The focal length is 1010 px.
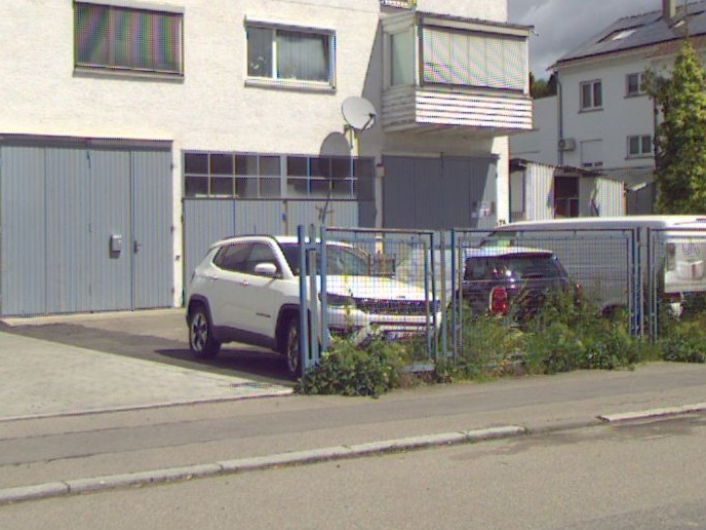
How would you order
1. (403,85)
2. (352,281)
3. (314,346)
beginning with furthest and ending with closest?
(403,85)
(352,281)
(314,346)

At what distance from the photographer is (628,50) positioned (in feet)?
155

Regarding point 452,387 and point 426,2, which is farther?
point 426,2

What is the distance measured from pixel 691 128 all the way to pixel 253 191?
74.4 feet

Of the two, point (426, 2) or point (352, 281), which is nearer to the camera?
point (352, 281)

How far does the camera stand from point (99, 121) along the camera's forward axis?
67.0ft

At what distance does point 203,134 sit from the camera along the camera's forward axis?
71.8ft

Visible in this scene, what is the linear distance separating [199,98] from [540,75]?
33301 millimetres

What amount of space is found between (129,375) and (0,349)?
11.7ft

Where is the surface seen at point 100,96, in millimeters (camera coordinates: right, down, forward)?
(-5248, -3357, 20409)

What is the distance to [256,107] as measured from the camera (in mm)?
22639

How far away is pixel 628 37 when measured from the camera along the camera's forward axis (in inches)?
1854

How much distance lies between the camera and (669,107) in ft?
130

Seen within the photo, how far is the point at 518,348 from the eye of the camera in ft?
37.4

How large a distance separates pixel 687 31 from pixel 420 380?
110 ft

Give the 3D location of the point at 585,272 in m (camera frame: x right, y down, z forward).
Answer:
(2.80, 0.08, 12.58)

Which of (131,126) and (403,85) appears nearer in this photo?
(131,126)

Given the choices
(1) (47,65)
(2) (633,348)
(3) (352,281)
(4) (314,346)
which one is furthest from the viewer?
(1) (47,65)

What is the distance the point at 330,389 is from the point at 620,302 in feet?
15.4

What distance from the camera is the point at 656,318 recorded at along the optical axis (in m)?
12.9

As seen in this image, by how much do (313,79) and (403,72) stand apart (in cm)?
215

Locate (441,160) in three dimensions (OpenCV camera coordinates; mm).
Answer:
(2223, -2572, 25859)

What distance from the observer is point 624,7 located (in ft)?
175
